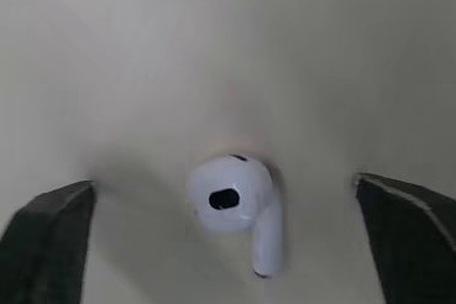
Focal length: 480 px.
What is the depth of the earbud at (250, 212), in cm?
10.4
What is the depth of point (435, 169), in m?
0.098
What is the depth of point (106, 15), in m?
0.092
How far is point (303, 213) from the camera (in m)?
0.103
